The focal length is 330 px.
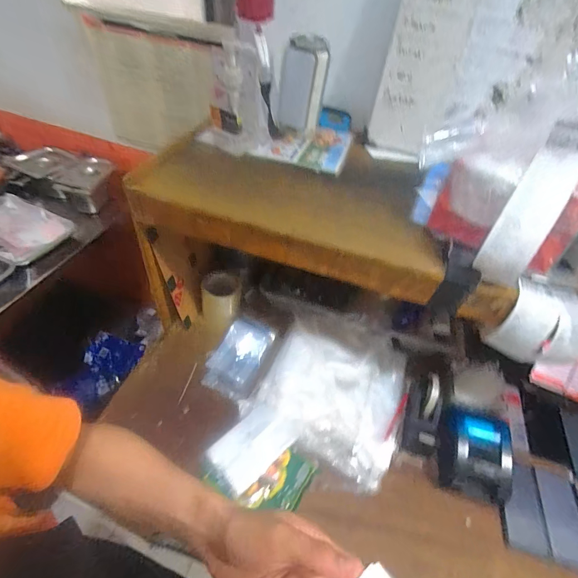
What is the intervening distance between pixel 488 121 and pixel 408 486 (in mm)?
732

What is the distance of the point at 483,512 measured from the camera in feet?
2.063

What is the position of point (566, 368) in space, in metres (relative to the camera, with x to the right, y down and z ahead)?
(0.650, 0.186, 0.767)

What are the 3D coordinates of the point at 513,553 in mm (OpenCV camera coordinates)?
(404, 477, 590)

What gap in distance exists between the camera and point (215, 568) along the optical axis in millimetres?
278

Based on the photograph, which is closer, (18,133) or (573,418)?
(573,418)

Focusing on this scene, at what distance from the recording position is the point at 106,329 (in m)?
1.342

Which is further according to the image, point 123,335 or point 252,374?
point 123,335

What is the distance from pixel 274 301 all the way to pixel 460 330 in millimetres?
448

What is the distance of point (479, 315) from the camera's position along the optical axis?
49.3cm

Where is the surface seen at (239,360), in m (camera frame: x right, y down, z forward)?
(-0.117, 0.168, 0.770)

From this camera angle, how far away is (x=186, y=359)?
92.6cm

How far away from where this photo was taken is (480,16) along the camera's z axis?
1.948ft

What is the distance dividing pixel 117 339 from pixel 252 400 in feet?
2.991

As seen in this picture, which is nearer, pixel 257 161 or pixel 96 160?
pixel 257 161

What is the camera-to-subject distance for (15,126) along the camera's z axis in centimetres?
105.9

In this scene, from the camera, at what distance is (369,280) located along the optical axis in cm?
52.0

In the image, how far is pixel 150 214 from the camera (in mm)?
545

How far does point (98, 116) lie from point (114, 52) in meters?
0.271

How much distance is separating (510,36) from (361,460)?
32.73 inches

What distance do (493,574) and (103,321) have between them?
4.564 feet

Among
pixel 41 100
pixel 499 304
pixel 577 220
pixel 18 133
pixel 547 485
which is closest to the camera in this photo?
pixel 577 220

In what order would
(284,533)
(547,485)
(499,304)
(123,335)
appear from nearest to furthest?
1. (284,533)
2. (499,304)
3. (547,485)
4. (123,335)
